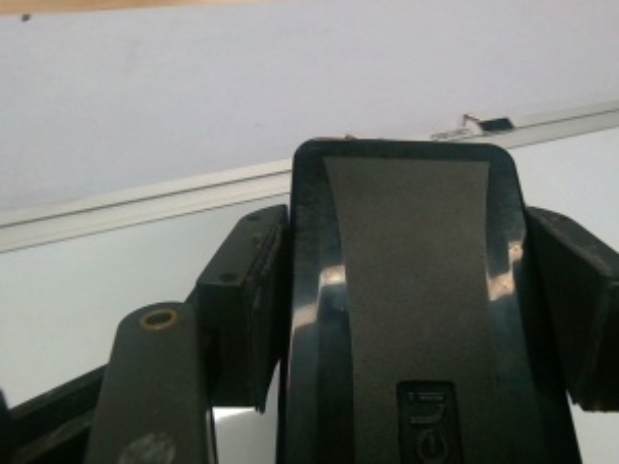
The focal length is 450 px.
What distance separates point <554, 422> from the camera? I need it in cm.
Approximately 6.5 centimetres.
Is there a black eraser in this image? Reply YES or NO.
YES
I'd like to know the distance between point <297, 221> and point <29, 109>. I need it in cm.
I get 19.7 centimetres.
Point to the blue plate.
I can't answer that: there isn't a blue plate in the photo.
